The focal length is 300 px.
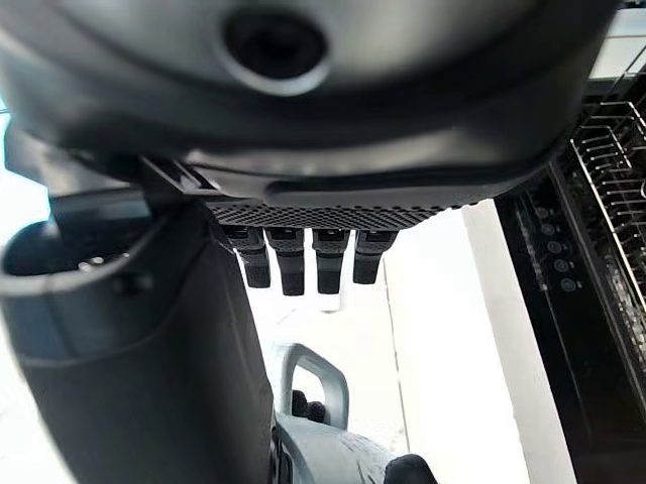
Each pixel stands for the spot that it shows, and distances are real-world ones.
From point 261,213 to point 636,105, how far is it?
0.667 metres

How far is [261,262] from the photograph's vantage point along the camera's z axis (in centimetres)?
16.5

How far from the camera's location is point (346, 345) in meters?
0.623

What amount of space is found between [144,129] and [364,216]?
0.209ft

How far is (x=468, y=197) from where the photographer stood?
0.066 m

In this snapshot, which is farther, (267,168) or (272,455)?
(272,455)

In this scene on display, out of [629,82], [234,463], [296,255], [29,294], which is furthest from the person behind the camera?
[629,82]

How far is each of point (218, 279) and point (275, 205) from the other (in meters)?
0.022

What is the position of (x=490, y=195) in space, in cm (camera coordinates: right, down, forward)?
(3.6, -1.3, 6.6)

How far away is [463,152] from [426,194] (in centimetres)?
1.2

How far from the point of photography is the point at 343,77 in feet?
0.147

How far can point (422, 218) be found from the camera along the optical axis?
0.291 feet

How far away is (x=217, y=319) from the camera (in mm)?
63

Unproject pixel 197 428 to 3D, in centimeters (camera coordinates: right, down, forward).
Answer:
(-2.4, 3.3, 5.9)

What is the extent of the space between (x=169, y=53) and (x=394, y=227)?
0.085m

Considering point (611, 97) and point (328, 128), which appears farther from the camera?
point (611, 97)

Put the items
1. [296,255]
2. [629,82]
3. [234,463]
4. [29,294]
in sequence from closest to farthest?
[29,294]
[234,463]
[296,255]
[629,82]

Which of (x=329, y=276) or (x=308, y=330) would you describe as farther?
(x=308, y=330)

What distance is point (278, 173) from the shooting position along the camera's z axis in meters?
0.061

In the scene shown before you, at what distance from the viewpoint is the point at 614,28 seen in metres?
0.471

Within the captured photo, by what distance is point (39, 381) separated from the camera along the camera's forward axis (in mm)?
49

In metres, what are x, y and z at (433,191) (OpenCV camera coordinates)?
(0.024, -0.013, 0.065)

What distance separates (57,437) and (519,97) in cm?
9.6
